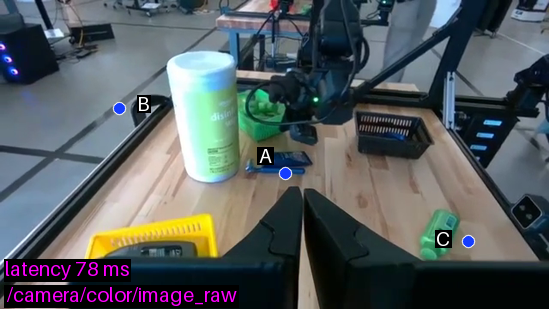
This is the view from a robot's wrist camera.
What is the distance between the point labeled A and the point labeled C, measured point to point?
Roughly 33 centimeters in a straight line.
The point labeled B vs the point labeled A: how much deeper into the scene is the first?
Around 204 centimeters deeper.
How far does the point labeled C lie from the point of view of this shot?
The point labeled C sits about 44 centimeters away.
